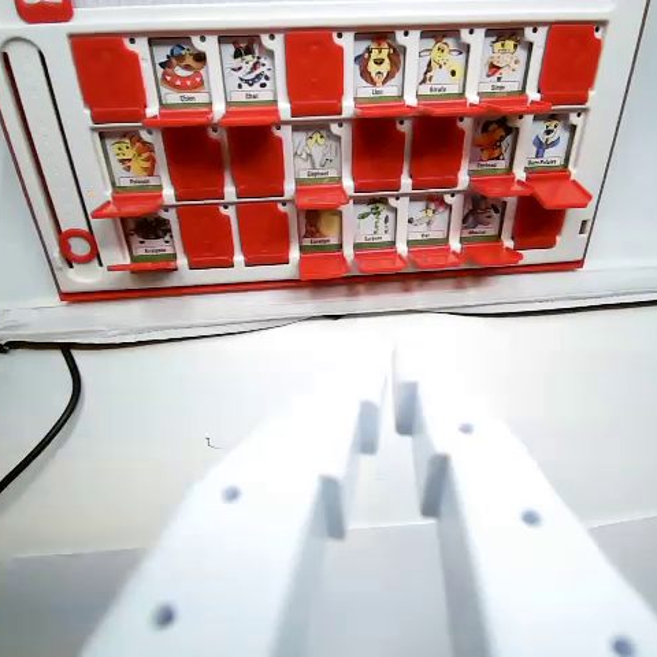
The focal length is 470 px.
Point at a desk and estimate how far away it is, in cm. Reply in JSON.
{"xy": [171, 398], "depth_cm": 28.1}
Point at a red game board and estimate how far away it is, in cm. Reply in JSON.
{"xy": [308, 62], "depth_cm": 23.0}
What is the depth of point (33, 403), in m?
0.28
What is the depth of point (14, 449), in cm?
26.7
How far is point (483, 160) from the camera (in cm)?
26.8
